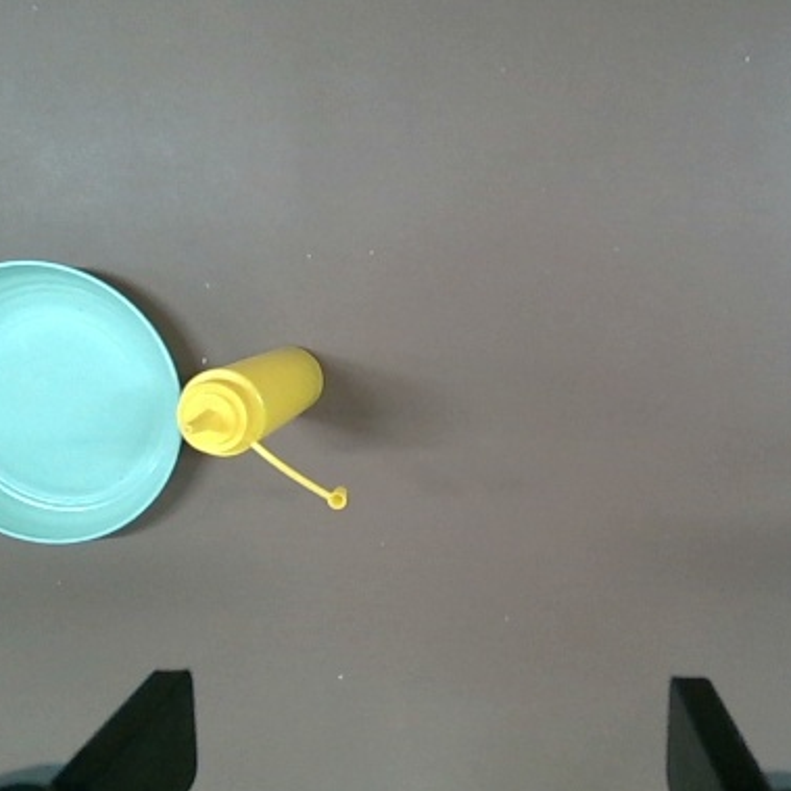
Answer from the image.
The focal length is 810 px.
> Give me the fingertip distance to the yellow squeeze bottle. In mm, please. Number only.
292
